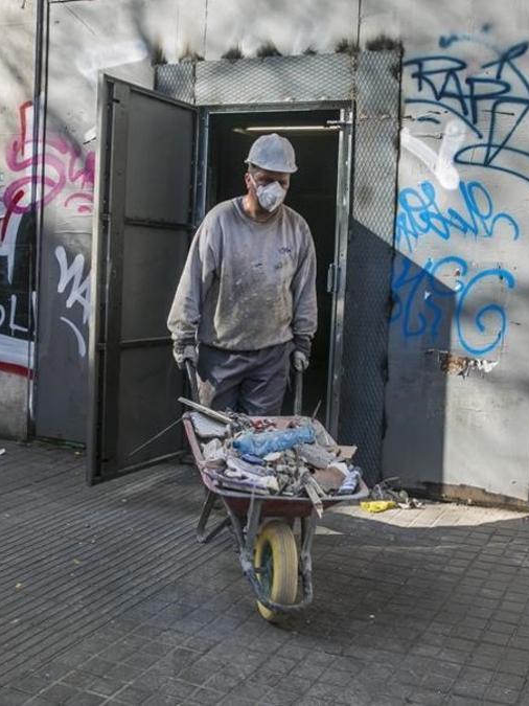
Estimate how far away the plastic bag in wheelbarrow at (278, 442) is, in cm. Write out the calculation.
Endpoints: (233, 448), (315, 438)
Physical size ≈ 36.9 cm
Size in pixels = √((315 − 233)² + (448 − 438)²) = 83 px
Focal length ≈ 990 px
Depth = focal length × physical size ÷ size in pixels = 990 × 36.9 ÷ 83 = 440.1 cm
